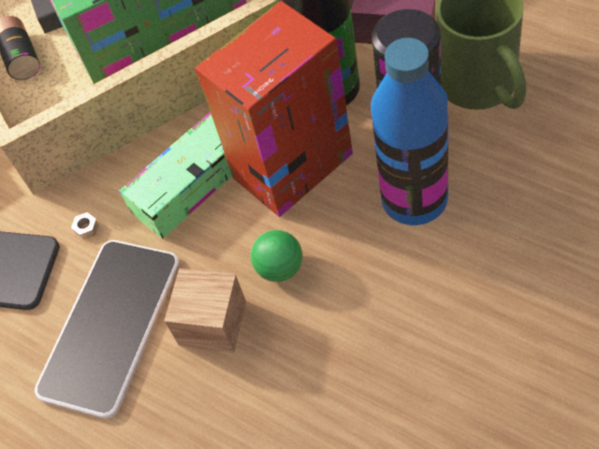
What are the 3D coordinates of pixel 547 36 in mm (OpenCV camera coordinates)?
(231, -175, 876)

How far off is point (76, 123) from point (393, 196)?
11.33 inches

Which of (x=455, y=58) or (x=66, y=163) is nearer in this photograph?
(x=455, y=58)

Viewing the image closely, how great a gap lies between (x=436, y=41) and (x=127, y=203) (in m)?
0.299

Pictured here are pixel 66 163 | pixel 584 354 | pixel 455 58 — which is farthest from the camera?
pixel 66 163

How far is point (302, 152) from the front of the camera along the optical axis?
2.534 feet

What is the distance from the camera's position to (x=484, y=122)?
32.85 inches

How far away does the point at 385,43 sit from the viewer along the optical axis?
28.38 inches

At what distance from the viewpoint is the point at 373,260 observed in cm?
77.5

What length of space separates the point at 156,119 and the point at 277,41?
0.661 feet

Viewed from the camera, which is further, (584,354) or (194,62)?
(194,62)

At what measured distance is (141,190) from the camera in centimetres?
80.0

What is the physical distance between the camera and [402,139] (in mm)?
688

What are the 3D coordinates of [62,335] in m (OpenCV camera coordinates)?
(-0.195, 0.091, 0.768)

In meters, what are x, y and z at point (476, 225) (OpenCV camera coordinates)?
(0.148, 0.001, 0.780)

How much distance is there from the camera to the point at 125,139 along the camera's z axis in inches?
34.31

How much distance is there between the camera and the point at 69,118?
81.5cm

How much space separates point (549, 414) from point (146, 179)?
0.381m

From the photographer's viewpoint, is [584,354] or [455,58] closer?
[584,354]

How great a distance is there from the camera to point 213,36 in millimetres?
836

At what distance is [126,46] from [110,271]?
23.0cm

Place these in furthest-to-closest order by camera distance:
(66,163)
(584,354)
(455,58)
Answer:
(66,163) > (455,58) > (584,354)

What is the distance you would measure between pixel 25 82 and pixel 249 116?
0.342 meters
